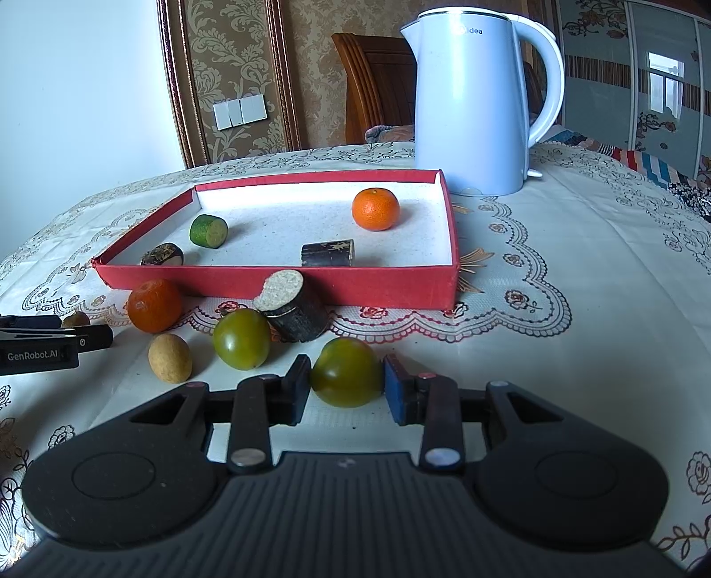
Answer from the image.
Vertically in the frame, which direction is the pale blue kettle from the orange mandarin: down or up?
Up
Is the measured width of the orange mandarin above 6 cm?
No
